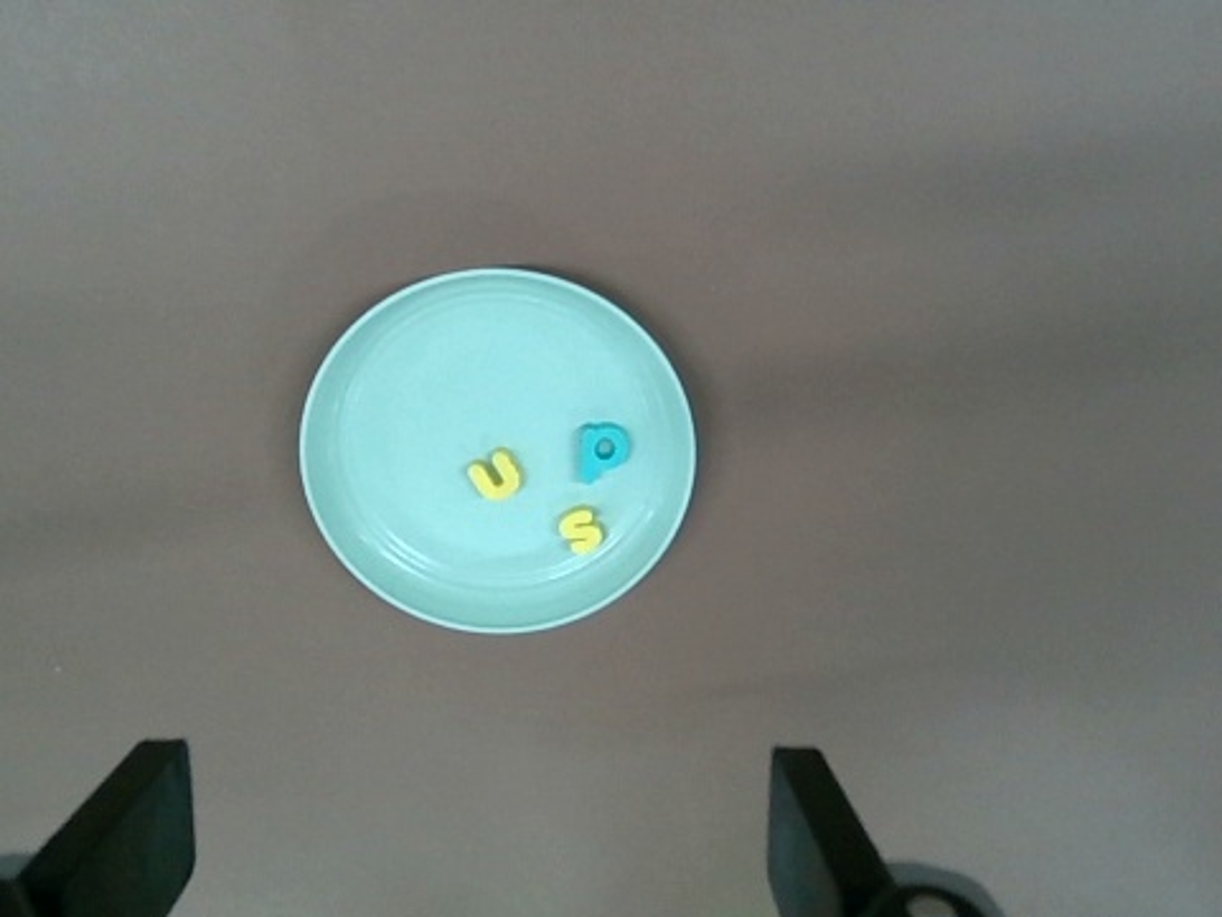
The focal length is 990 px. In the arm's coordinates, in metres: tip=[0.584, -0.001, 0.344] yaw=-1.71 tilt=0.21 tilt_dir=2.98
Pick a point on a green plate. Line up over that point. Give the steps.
Green plate: at (412, 397)
Where the gripper would land: (528, 312)
Offset right in the image ≈ -0.060 m
Offset up in the image ≈ -0.044 m
Image right, in the arm's axes = (cos(yaw), sin(yaw)) = (cos(-1.71), sin(-1.71)) = (-0.139, -0.990)
Image up, in the arm's axes = (-sin(yaw), cos(yaw)) = (0.990, -0.139)
Move = offset right · image right + offset up · image up = -0.060 · (-0.139, -0.990) + (-0.044) · (0.990, -0.139) = (-0.035, 0.066) m
Target = tip + move = (0.584, -0.001) + (-0.035, 0.066) = (0.549, 0.065) m
Distance to move = √((-0.035)² + 0.066²) = 0.075 m
Lined up before the move (within 0.02 m)? 0.075 ≥ 0.02, so no
